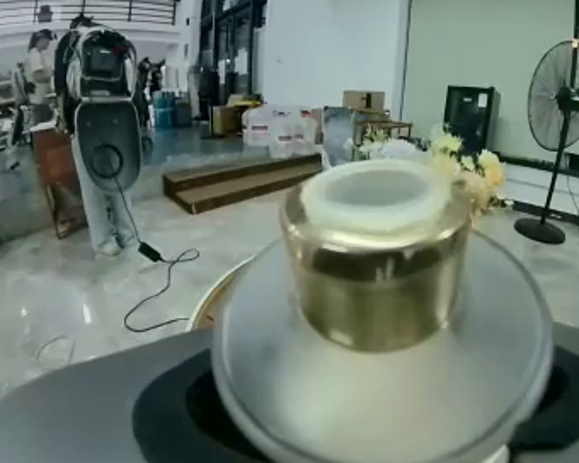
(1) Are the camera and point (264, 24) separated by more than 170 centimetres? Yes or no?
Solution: yes
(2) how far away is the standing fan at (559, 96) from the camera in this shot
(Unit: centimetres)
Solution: Close to 90.6 centimetres.
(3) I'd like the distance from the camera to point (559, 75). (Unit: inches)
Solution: Close to 33.7 inches.
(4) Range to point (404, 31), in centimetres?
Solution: About 203.0 centimetres.
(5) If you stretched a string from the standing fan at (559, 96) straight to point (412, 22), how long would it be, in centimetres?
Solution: Straight line: 182.3 centimetres.
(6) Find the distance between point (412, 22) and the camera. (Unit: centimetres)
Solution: I'd estimate 196.3 centimetres.
